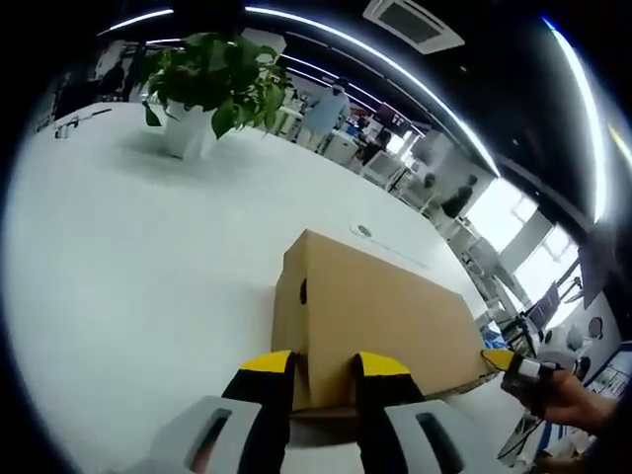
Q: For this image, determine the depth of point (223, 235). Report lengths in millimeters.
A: approx. 263 millimeters
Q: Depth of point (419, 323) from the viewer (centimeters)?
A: approx. 16.8 centimeters
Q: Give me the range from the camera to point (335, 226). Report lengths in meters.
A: approx. 0.443 meters
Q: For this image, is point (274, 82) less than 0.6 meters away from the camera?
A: yes
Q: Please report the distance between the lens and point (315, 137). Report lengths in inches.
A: approx. 94.6 inches
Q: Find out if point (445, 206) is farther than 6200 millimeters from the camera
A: no
